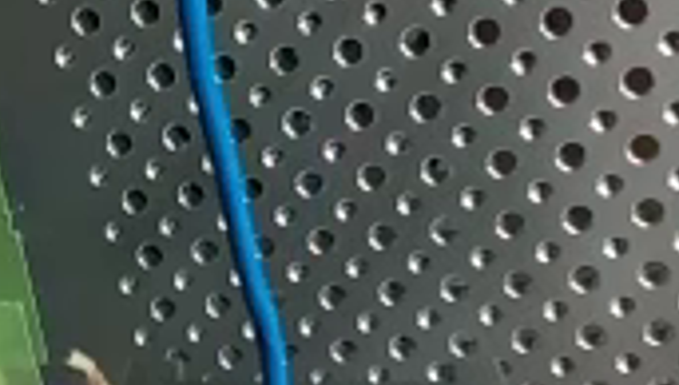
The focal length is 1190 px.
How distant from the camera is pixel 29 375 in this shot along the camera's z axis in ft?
1.394

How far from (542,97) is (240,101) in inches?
3.58

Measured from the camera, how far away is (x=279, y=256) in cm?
38.6

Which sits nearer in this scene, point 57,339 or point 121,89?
point 121,89

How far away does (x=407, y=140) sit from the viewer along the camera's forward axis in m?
0.367

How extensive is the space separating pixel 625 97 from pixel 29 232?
0.199m

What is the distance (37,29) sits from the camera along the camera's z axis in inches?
14.70

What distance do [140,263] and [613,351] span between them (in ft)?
0.512

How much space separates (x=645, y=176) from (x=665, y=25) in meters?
0.044

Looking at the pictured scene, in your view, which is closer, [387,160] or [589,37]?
[589,37]

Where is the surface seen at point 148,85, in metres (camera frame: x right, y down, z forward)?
(-0.059, -0.033, 0.373)

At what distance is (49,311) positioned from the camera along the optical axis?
412 millimetres

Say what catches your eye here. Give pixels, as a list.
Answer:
- blue cable (220, 128)

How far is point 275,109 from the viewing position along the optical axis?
0.367 m

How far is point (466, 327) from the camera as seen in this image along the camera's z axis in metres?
0.382

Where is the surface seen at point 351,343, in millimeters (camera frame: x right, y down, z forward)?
(4, 50, 394)

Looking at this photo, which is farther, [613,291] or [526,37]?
[613,291]

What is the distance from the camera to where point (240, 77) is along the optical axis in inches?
14.40
